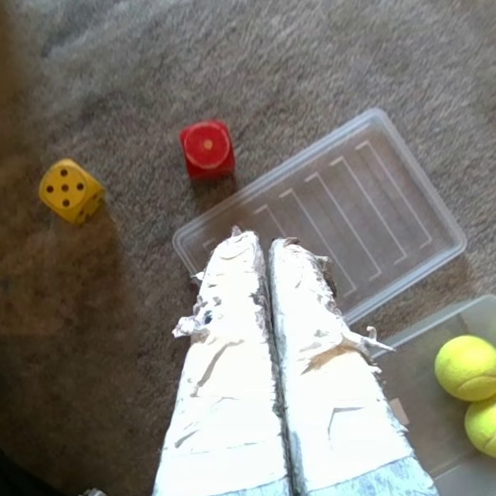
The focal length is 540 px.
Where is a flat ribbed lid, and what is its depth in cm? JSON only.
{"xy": [325, 208], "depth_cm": 58.1}
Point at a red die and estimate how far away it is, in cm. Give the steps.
Location: (207, 149)
Endpoints: (202, 121), (213, 180)
Span in pixels = sqrt((213 - 202)**2 + (180 - 121)**2) = 60 px
True span ~ 6.0 cm
Distance = focal length * true span / span in pixels = 540 * 6.0 / 60 = 54.0 cm
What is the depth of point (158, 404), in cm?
58.2
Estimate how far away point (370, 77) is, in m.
0.590
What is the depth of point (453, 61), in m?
0.590
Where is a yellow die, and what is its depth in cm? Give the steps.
Location: (70, 191)
Endpoints: (46, 171), (95, 213)
Span in pixels = sqrt((95 - 46)**2 + (213 - 171)**2) = 65 px
True span ~ 6.3 cm
Distance = focal length * true span / span in pixels = 540 * 6.3 / 65 = 52.3 cm
